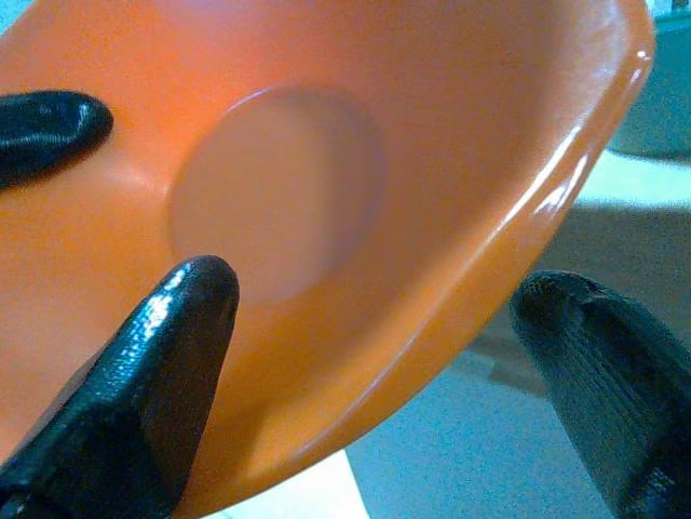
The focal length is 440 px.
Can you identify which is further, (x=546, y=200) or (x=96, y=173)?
(x=96, y=173)

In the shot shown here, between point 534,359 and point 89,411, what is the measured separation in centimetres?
8.5

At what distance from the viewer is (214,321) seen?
8.4 centimetres

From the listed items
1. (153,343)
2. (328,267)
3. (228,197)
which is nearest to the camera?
(153,343)

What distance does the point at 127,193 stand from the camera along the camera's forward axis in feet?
0.564

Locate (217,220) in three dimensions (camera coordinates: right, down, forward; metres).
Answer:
(-0.047, -0.013, 0.166)

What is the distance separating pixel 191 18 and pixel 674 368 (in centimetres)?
19.1

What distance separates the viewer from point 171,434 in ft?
0.219

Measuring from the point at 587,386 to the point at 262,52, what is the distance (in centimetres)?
16.1

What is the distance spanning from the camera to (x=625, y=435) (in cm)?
6.7

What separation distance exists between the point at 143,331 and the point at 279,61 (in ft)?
0.452

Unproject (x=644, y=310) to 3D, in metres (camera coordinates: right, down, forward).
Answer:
(0.050, 0.009, 0.072)

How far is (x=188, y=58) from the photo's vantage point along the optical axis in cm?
17.9

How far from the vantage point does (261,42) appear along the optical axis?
0.570ft

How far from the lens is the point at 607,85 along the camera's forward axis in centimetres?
7.4

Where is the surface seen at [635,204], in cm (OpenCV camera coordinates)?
(17.6, -2.9, 26.4)

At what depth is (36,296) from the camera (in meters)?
0.141

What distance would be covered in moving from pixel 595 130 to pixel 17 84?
0.622 feet

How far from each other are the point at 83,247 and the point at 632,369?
0.166 meters

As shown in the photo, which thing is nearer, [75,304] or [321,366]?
[321,366]

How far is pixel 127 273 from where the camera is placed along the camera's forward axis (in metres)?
0.159

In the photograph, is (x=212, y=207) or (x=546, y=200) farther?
(x=212, y=207)

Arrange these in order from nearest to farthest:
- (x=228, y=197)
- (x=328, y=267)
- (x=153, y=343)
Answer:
(x=153, y=343) < (x=328, y=267) < (x=228, y=197)
